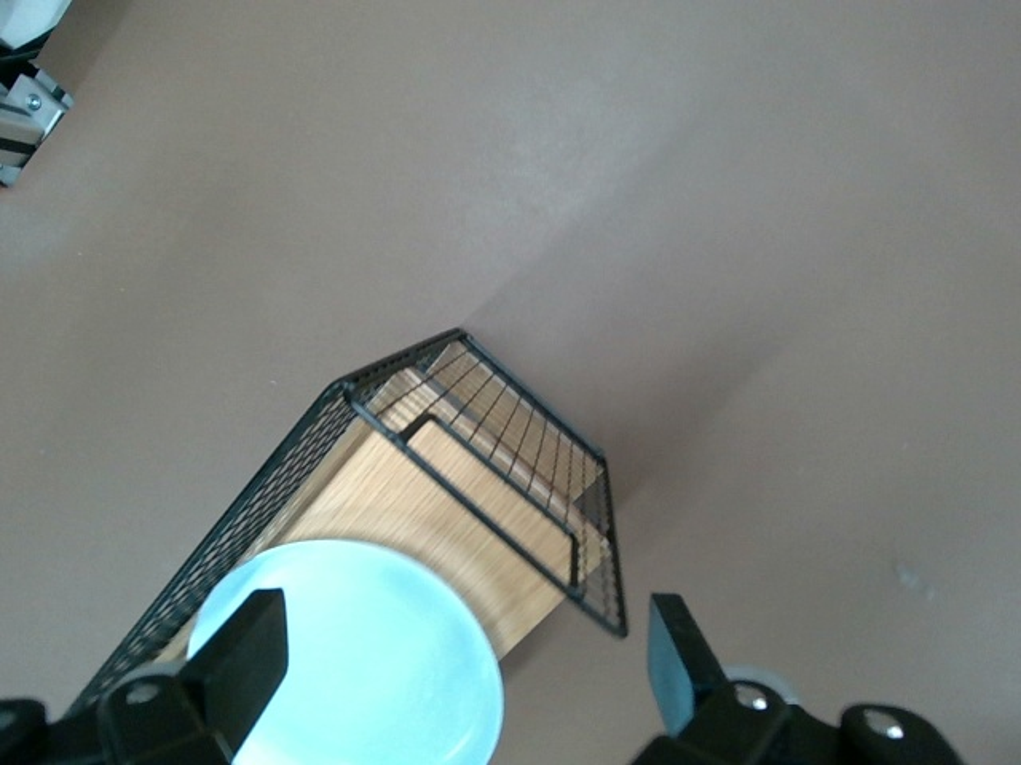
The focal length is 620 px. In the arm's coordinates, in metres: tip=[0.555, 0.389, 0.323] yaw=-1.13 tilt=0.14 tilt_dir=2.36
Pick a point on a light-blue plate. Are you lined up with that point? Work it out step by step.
Light-blue plate: pixel (391, 681)
Spot straight below the gripper: (553, 392)
Error right in the picture ≈ -0.084 m
Error up in the picture ≈ -0.143 m
Picture right, in the arm's axes = (cos(yaw), sin(yaw)) = (cos(-1.13), sin(-1.13)) = (0.427, -0.904)
Picture up, in the arm's axes = (-sin(yaw), cos(yaw)) = (0.904, 0.427)
Move = error right * picture right + error up * picture up = -0.084 * (0.427, -0.904) + (-0.143) * (0.904, 0.427) = (-0.165, 0.015) m
New position = tip + move = (0.555, 0.389) + (-0.165, 0.015) = (0.390, 0.404) m
Distance to move = sqrt((-0.165)^2 + 0.015^2) = 0.166 m
Lined up (within 0.02 m)? 0.166 >= 0.02, so no
